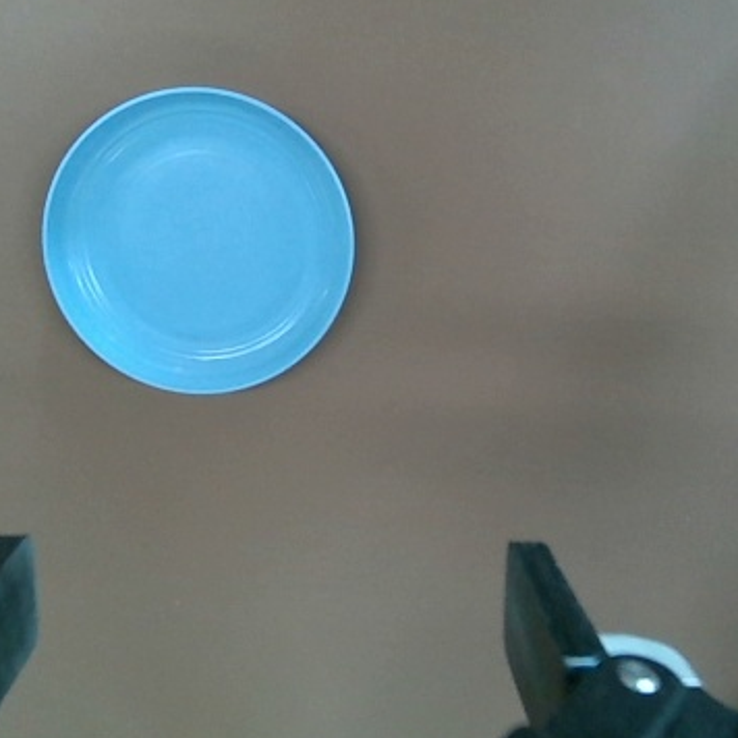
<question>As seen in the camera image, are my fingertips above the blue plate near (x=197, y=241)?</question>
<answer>No.</answer>
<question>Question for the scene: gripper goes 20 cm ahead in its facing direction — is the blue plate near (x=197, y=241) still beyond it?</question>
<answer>yes</answer>
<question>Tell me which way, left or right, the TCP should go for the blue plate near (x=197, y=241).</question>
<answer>The blue plate near (x=197, y=241)? left.</answer>
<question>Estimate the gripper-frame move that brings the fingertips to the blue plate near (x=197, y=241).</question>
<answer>Go 7.4 cm left, 3.4 cm up and 37.8 cm forward.</answer>
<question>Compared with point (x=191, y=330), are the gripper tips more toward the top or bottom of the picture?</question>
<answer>The gripper tips are closer to the bottom edge than point (x=191, y=330).</answer>
